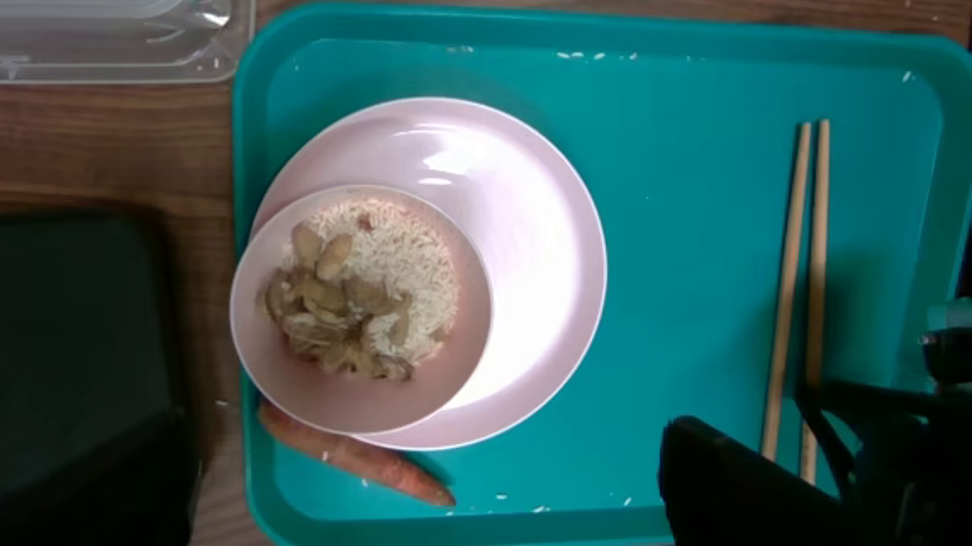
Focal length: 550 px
Q1. Alignment to the carrot, two components please: lateral and vertical.
A1. Left by 33 mm; down by 164 mm.

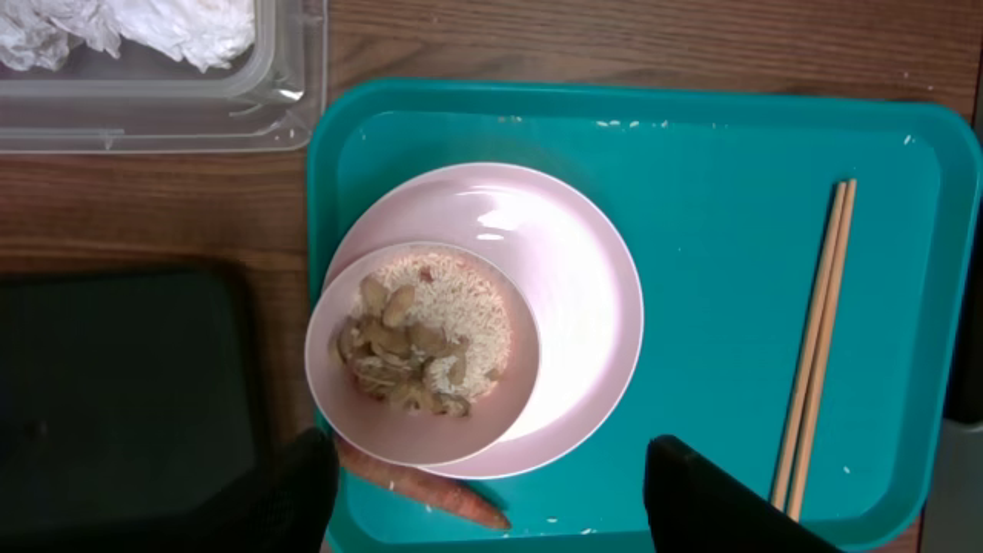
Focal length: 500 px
Q2. Alignment to the carrot, two components please: lateral and vertical.
A2. Left by 39 mm; down by 170 mm.

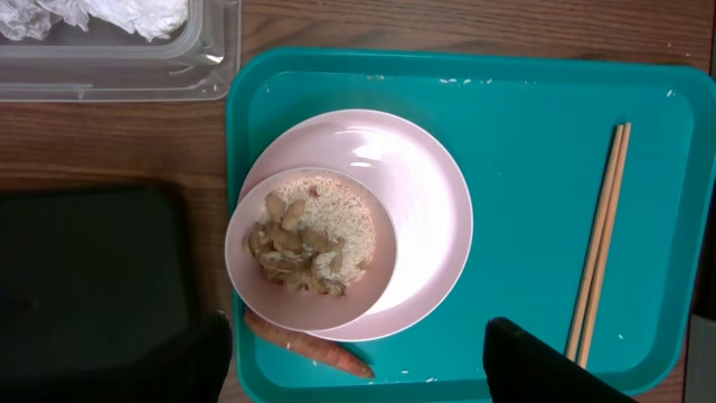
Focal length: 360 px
Q3. Alignment to the carrot, two components please: lateral and vertical.
A3. Left by 34 mm; down by 165 mm.

